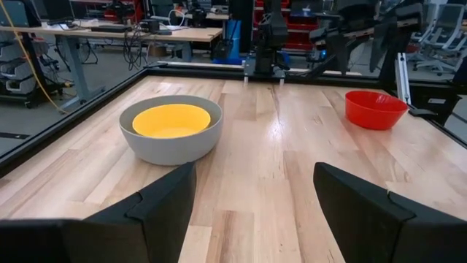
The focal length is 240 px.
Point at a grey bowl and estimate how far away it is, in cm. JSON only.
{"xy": [177, 150], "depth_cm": 32.5}
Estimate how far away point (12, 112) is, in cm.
223.9
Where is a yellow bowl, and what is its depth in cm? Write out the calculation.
Position in the image: (171, 120)
Edges: (133, 120), (210, 120)
Span in the image = 210 - 133 = 77 px
Physical span ≈ 12.2 cm
Distance from the camera = focal length × physical span / span in the image = 240 × 12.2 / 77 = 38.0 cm
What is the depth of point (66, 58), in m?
2.359
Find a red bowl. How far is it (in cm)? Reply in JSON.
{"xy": [375, 119], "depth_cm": 46.3}
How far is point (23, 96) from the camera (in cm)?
230.5
